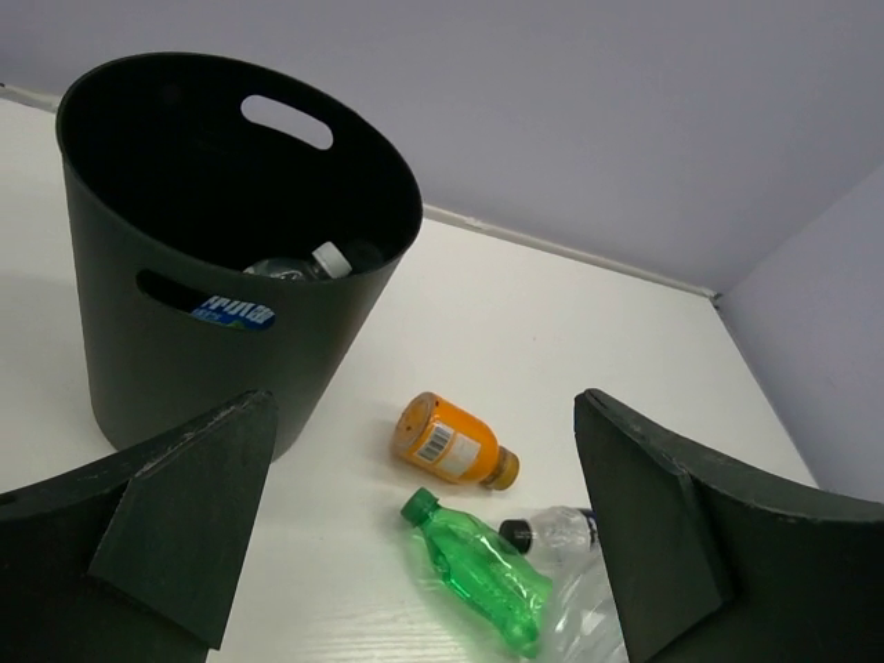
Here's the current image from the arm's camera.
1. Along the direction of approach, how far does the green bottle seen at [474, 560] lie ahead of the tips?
That'd be 2.1 inches.
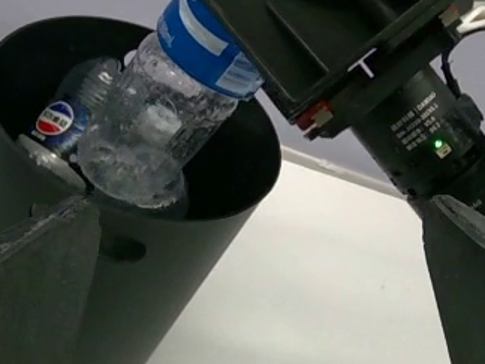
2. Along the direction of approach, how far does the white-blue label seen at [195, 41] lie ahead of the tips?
That'd be 6.0 inches.
